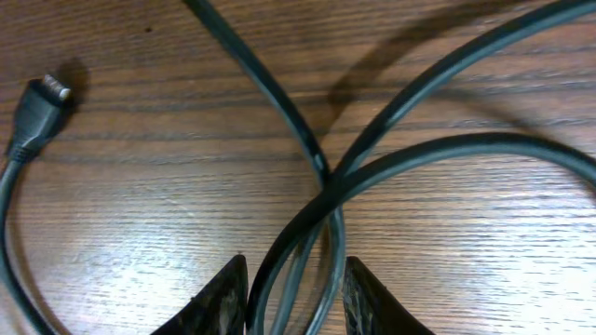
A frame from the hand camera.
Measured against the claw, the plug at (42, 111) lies left.
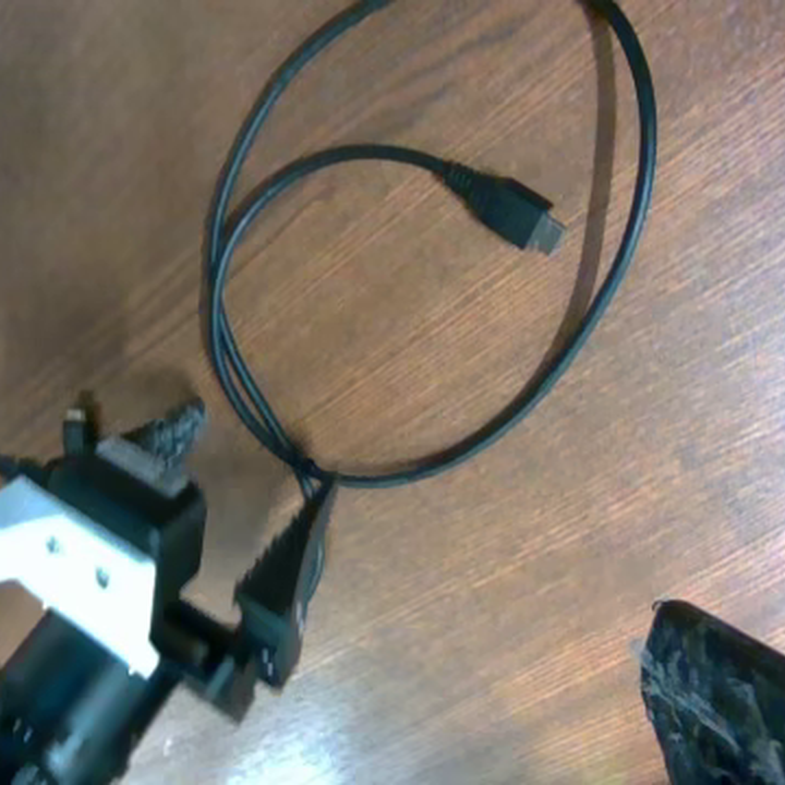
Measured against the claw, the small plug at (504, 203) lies right.
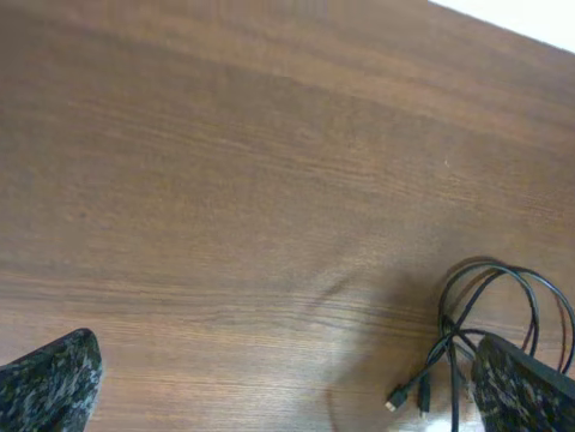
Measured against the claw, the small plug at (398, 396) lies right.
